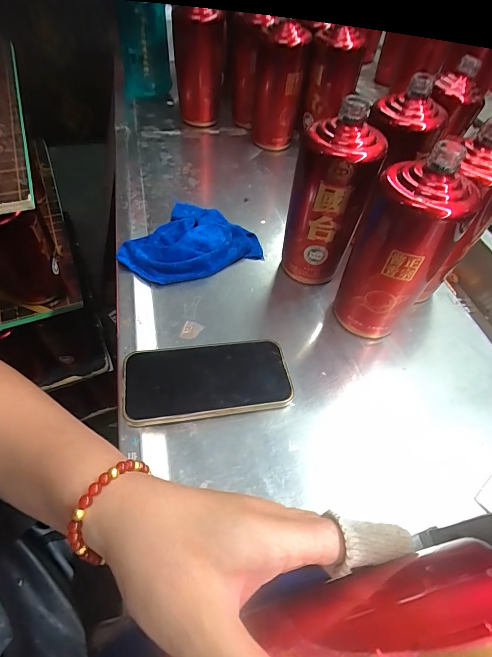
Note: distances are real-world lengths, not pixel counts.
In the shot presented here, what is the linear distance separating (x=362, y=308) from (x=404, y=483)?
16.9cm

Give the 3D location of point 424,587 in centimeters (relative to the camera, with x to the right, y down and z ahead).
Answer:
(8.4, 12.3, 16.7)

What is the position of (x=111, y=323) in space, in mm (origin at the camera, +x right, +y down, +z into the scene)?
(-466, -19, 1223)

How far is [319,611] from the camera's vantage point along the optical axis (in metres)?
0.166

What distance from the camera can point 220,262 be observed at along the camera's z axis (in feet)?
1.486

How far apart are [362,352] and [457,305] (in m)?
0.149

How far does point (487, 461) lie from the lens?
1.069ft

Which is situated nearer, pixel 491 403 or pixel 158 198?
pixel 491 403

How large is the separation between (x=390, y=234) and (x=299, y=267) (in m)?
0.130

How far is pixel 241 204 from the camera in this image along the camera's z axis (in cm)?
53.7

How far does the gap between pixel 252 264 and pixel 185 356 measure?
17.2 cm

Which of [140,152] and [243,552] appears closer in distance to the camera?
[243,552]

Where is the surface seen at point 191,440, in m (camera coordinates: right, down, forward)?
(-0.049, 0.101, 0.320)

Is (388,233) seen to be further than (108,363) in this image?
No

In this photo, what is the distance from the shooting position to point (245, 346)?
0.373m

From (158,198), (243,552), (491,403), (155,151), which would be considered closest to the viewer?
(243,552)

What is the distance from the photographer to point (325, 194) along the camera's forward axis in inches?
13.33

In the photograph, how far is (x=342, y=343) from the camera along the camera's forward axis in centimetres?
39.8

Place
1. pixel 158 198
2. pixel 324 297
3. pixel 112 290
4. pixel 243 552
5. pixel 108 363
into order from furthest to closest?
1. pixel 112 290
2. pixel 108 363
3. pixel 158 198
4. pixel 324 297
5. pixel 243 552

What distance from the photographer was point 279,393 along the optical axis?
338 mm

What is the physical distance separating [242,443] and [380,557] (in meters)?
0.156

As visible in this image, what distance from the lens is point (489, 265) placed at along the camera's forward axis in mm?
481

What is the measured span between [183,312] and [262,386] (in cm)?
13.3
